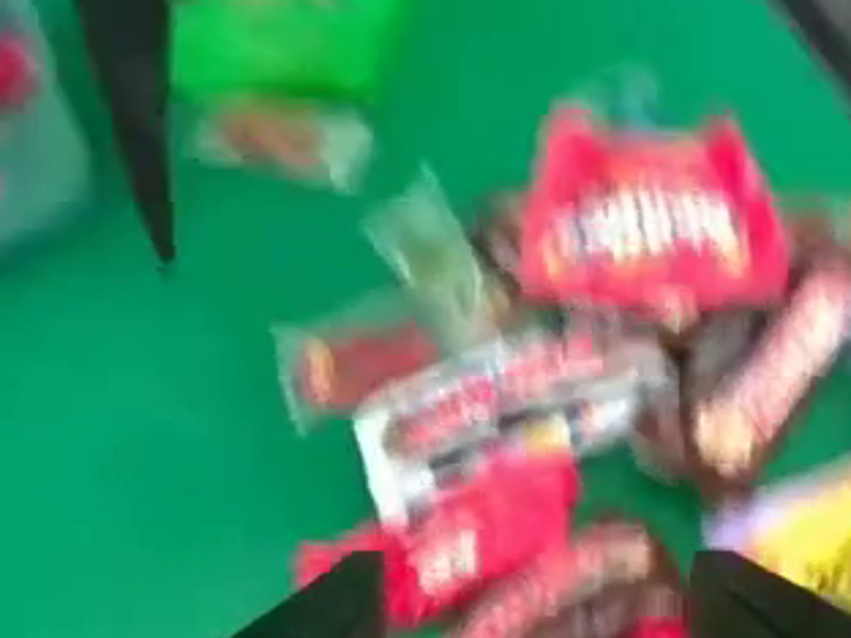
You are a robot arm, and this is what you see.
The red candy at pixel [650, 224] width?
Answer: Approximately 83 mm.
